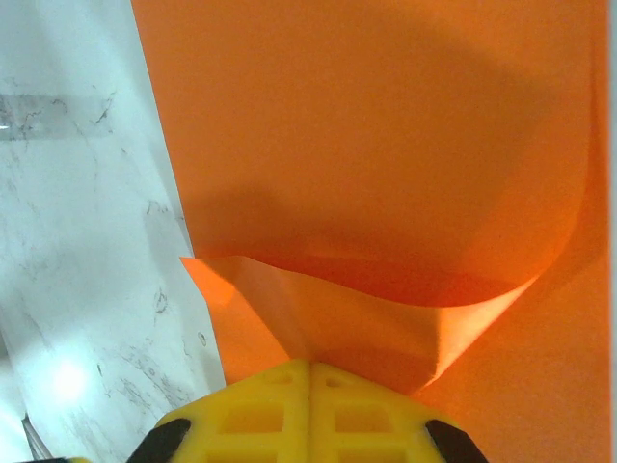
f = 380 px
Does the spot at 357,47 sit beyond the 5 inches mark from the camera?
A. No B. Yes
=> A.
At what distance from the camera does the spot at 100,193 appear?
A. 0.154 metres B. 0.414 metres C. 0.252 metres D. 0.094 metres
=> A.
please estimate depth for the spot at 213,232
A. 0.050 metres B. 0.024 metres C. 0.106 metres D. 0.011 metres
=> C.
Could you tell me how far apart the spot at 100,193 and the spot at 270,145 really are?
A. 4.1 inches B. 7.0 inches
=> A.
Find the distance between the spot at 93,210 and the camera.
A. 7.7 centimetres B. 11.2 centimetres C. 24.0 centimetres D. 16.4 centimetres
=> D.
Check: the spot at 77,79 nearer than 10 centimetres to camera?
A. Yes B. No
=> B.
